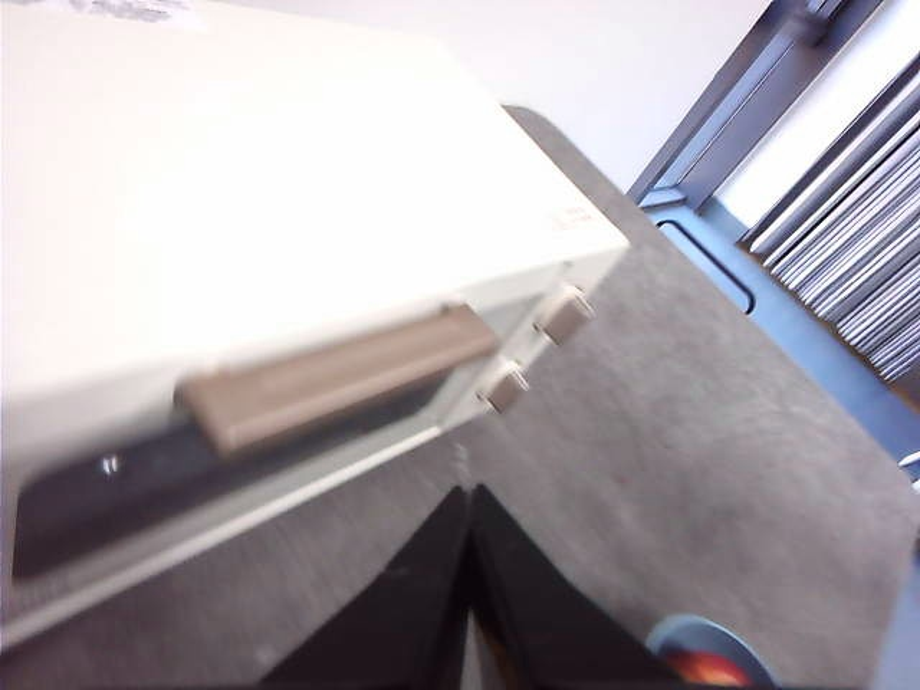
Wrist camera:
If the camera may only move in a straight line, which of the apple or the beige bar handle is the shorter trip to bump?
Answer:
the beige bar handle
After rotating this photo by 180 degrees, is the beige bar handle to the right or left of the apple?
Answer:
right
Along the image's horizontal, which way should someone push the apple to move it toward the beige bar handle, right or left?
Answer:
left
